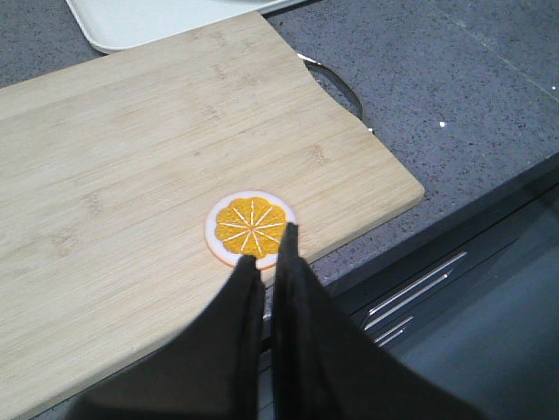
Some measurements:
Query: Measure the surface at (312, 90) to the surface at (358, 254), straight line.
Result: Approximately 14.2 cm.
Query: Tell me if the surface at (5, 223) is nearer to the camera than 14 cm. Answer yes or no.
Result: No.
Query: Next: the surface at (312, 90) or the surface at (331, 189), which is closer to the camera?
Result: The surface at (331, 189).
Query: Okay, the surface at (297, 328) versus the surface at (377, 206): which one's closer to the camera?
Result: The surface at (297, 328).
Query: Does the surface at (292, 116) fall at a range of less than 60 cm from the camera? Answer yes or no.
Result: Yes.
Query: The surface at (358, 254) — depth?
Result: Approximately 29.8 cm.
